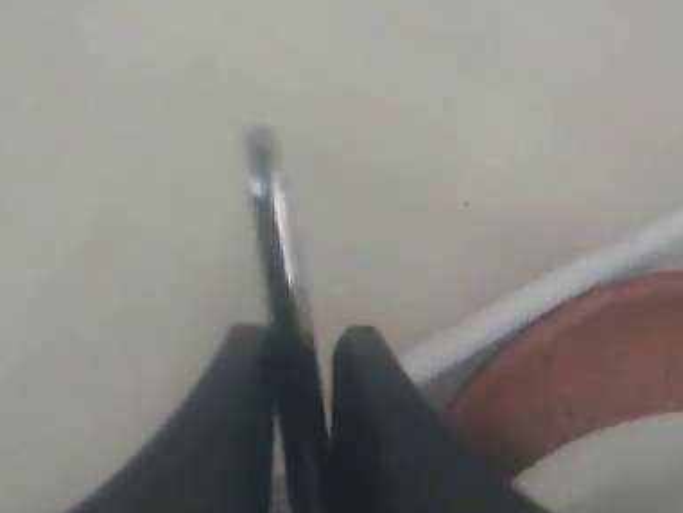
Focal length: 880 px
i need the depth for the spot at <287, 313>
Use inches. 9.5
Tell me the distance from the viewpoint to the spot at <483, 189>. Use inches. 10.6
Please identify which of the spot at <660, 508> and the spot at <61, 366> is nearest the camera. spot at <660, 508>
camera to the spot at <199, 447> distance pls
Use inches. 3.3
